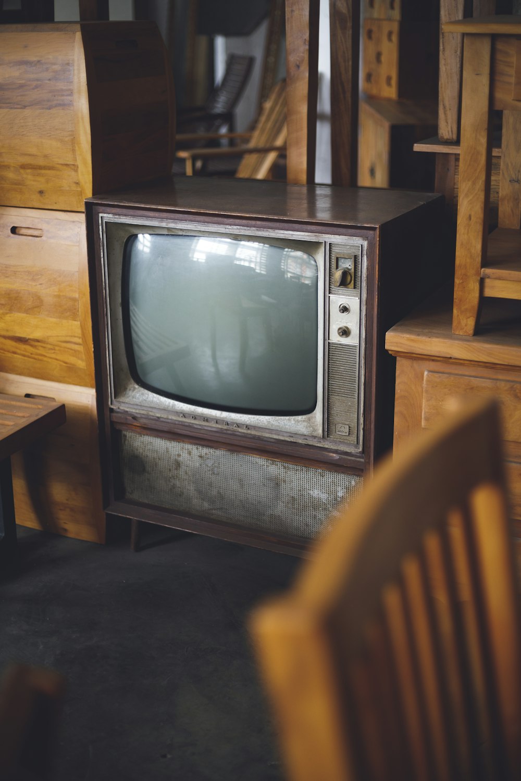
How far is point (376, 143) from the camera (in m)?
3.58
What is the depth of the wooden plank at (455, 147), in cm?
189.2
